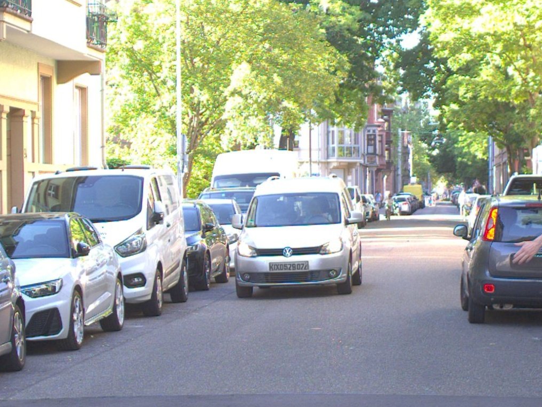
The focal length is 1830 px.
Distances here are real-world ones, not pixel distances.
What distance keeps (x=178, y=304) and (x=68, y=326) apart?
740 cm

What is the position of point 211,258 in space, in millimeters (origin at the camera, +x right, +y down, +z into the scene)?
(-967, 888, 29630)

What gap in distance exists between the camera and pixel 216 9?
60754 mm

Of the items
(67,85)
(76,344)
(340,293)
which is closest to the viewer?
(76,344)

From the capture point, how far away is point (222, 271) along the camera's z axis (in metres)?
30.0

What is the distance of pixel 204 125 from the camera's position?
64.3 metres

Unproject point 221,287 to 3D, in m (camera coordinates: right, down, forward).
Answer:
(-0.80, 1.36, 29.87)

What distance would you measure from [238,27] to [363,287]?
33559 mm

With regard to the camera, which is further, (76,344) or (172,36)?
(172,36)

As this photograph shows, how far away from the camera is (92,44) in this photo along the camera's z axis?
119ft

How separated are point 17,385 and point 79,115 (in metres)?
25.0

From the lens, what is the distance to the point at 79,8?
1382 inches

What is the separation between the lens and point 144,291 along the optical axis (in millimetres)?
23294

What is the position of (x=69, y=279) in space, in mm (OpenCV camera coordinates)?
(-2028, 755, 18387)

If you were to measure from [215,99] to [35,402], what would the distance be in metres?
49.2

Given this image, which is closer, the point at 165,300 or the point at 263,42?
the point at 165,300

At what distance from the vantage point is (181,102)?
64210 millimetres

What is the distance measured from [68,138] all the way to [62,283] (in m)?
20.7

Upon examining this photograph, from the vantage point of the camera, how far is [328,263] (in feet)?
89.8

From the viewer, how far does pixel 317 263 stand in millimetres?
27403

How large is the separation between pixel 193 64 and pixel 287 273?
2936cm

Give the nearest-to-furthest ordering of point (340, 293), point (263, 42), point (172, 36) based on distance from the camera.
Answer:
point (340, 293) → point (263, 42) → point (172, 36)

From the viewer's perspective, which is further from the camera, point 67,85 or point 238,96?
point 238,96
